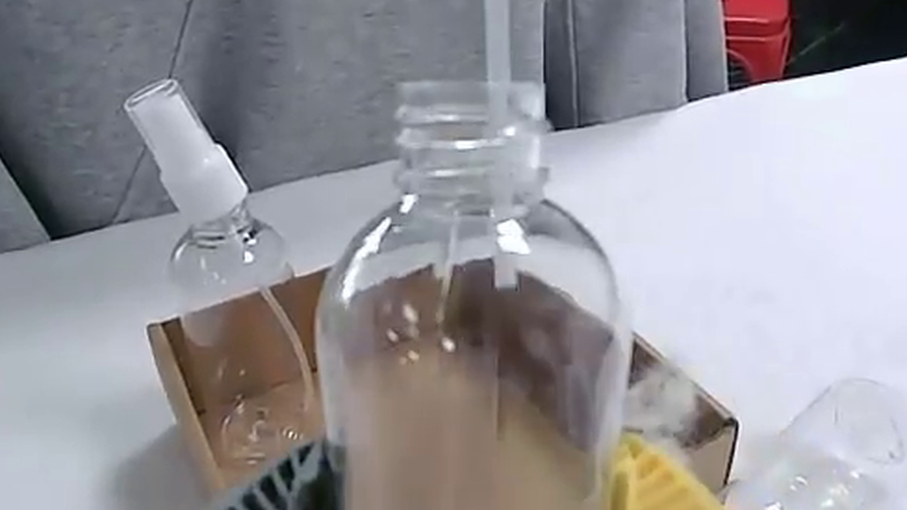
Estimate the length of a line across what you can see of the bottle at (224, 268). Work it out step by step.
Real size ≈ 4.1 cm
Edge pixels: (174, 282), (284, 253)
Size in the image = √((284 - 174)² + (282 - 253)²) = 114 px
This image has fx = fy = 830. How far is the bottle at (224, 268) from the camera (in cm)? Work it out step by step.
Distance = focal length · real size / size in the image = 830 · 4.1 / 114 = 29.9 cm
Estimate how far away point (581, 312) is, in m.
0.099
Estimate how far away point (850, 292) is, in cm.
40.4
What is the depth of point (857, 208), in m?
0.462
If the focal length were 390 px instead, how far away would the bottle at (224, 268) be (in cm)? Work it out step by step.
Distance = focal length · real size / size in the image = 390 · 4.1 / 114 = 14.0 cm
